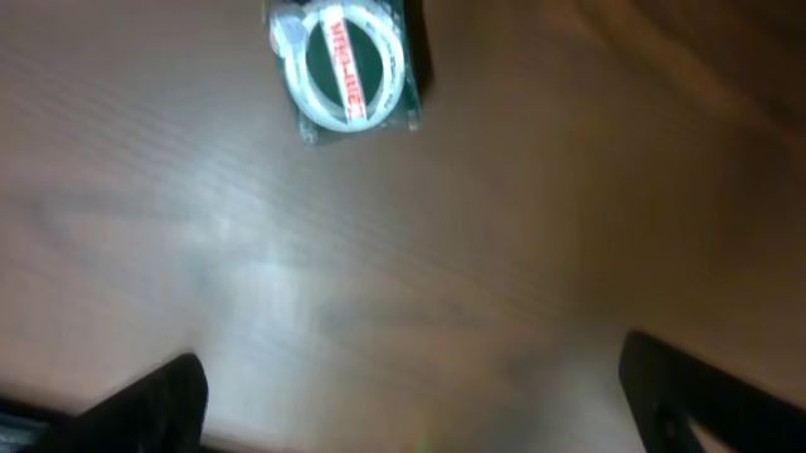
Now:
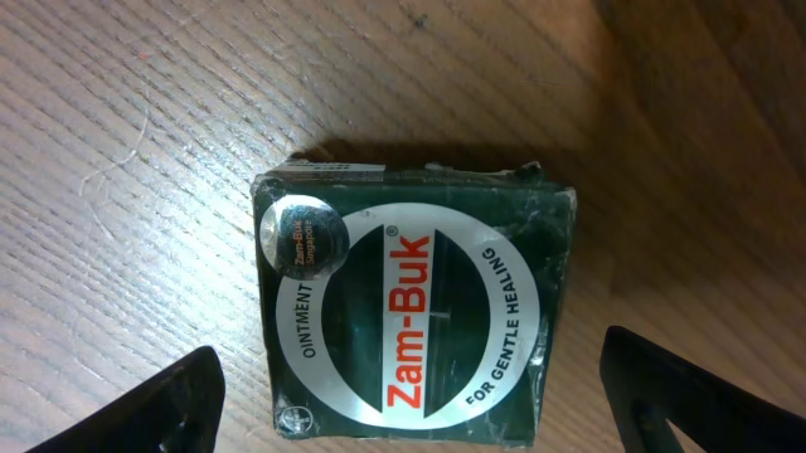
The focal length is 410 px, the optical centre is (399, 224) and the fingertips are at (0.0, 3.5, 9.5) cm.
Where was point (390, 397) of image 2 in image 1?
[349, 114]
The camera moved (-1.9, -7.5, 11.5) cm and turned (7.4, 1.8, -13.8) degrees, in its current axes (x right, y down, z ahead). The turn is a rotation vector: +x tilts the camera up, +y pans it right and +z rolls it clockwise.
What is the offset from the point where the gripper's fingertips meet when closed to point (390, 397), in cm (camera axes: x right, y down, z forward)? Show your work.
Same point in image 1: (349, 114)
Lens distortion: small
Corrected for the turn = (349, 114) rotated by (-7.4, -1.8, 13.8) degrees = (358, 158)
Parallax in y = 158 - 397 = -239 px
Pixels from centre = 158 - 224 = -66 px
Depth = (focal length * move down - pixels from centre * move ahead) / parallax = (410 * (-7.5) - (-66) * 11.5) / (-239) = (-3075 - (-759)) / (-239) = -2316 / (-239) = 9.7 cm
Right of the camera = (x - centre x) * depth / focal length = (390 - 399) * 9.7 / 410 = -0.2 cm
Down from the camera = (y - centre y) * depth / focal length = (397 - 224) * 9.7 / 410 = 4.1 cm
From the fingertips = (right, down, depth) - fingertips = (-0.2, 4.1, 9.7) - (0.0, 3.5, 9.5) = (-0.2, 0.6, 0.2) cm
Between the fingers? yes
